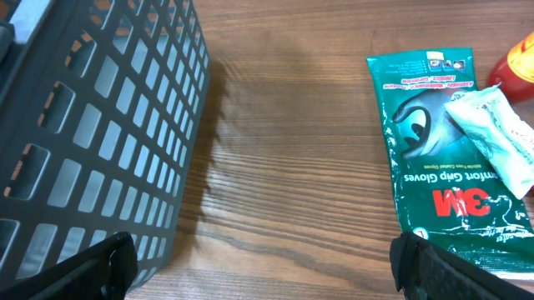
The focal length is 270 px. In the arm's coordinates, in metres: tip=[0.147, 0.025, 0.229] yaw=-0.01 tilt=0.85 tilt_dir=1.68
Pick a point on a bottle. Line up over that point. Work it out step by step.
Bottle: at (512, 73)
Going straight down, the gripper lands at: (294, 256)
Error right in the image ≈ 0.262 m
Error up in the image ≈ 0.199 m
Image right, in the arm's axes = (cos(yaw), sin(yaw)) = (cos(-0.01), sin(-0.01)) = (1.000, -0.010)
Image up, in the arm's axes = (-sin(yaw), cos(yaw)) = (0.010, 1.000)
Move = error right × image right + error up × image up = 0.262 × (1.000, -0.010) + 0.199 × (0.010, 1.000) = (0.264, 0.196) m
Goal = tip + move = (0.147, 0.025) + (0.264, 0.196) = (0.411, 0.221) m
Distance to move = √(0.264² + 0.196²) = 0.329 m
Already lined up (within 0.02 m)? 0.329 ≥ 0.02, so no
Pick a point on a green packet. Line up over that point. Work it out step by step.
Green packet: at (456, 205)
Going straight down, the gripper lands at: (294, 256)
Error right in the image ≈ 0.184 m
Error up in the image ≈ 0.053 m
Image right, in the arm's axes = (cos(yaw), sin(yaw)) = (cos(-0.01), sin(-0.01)) = (1.000, -0.010)
Image up, in the arm's axes = (-sin(yaw), cos(yaw)) = (0.010, 1.000)
Move = error right × image right + error up × image up = 0.184 × (1.000, -0.010) + 0.053 × (0.010, 1.000) = (0.185, 0.051) m
Goal = tip + move = (0.147, 0.025) + (0.185, 0.051) = (0.332, 0.076) m
Distance to move = √(0.185² + 0.051²) = 0.192 m
Already lined up (within 0.02 m)? 0.192 ≥ 0.02, so no
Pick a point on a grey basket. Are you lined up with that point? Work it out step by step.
Grey basket: at (104, 75)
Going straight down, the gripper lands at: (294, 256)
Error right in the image ≈ -0.113 m
Error up in the image ≈ 0.107 m
Image right, in the arm's axes = (cos(yaw), sin(yaw)) = (cos(-0.01), sin(-0.01)) = (1.000, -0.010)
Image up, in the arm's axes = (-sin(yaw), cos(yaw)) = (0.010, 1.000)
Move = error right × image right + error up × image up = -0.113 × (1.000, -0.010) + 0.107 × (0.010, 1.000) = (-0.112, 0.108) m
Goal = tip + move = (0.147, 0.025) + (-0.112, 0.108) = (0.035, 0.133) m
Distance to move = √((-0.112)² + 0.108²) = 0.156 m
Lined up (within 0.02 m)? 0.156 ≥ 0.02, so no
